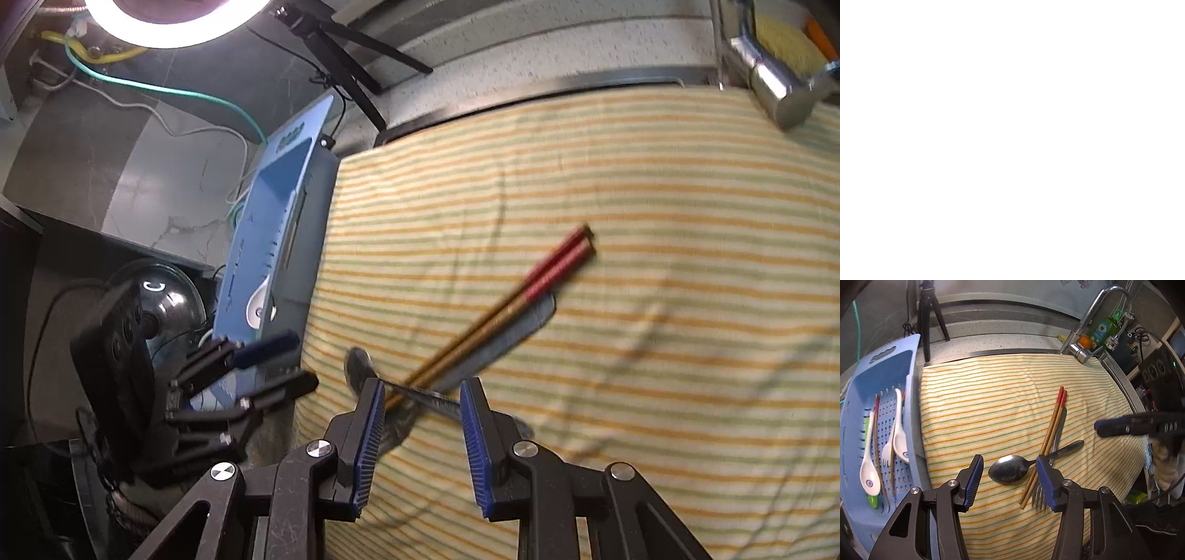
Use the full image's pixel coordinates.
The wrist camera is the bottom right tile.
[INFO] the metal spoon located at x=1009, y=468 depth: 154 millimeters.
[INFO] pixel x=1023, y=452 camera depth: 178 millimeters.
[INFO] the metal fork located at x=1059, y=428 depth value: 207 millimeters.
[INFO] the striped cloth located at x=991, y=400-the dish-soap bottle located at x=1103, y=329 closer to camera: The striped cloth.
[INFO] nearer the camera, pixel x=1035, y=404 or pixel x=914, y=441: Pixel x=914, y=441.
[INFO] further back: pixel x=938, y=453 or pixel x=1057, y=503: Pixel x=938, y=453.
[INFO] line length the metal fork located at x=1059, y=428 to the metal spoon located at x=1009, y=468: 107 millimeters.
